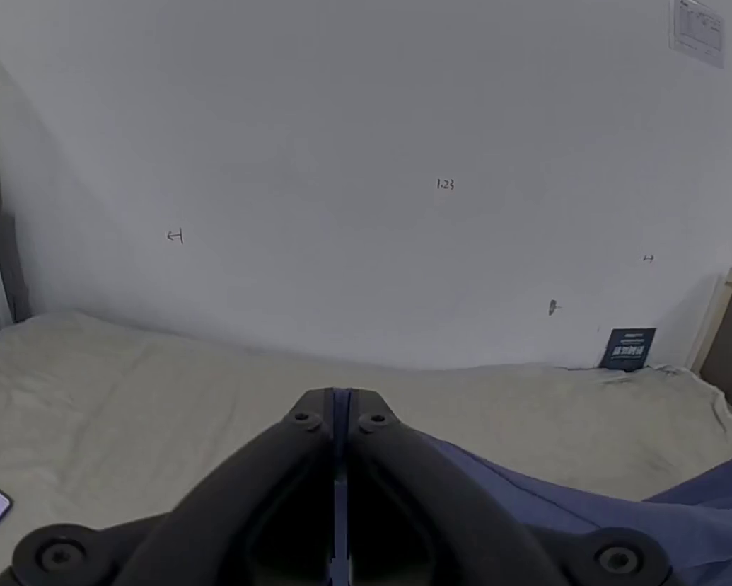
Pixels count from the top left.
Prompt: Tell me the distance between the camera and pixel (272, 132). Give it in cm.
Response: 81.7

Prompt: Distance of pixel (532, 349) from the lens (cm)?
Response: 104.9

Prompt: I want to know how far pixel (279, 316) is from pixel (272, 132). Give it in cm.
Response: 46.1

Prompt: What depth does the camera see pixel (600, 321) at (cm)?
Response: 101.5

Prompt: Does pixel (279, 316) lie beyond 200 centimeters of the camera?
Response: no

Prompt: does pixel (55, 177) exceed 50 centimeters in distance from the camera
Response: yes

Prompt: I need to know which of pixel (295, 457) and pixel (572, 386) is farther from the camera.
Response: pixel (572, 386)

Prompt: If you measured straight from pixel (295, 457) to pixel (532, 349) with a ruler, what would you get (cm)?
Response: 108.1

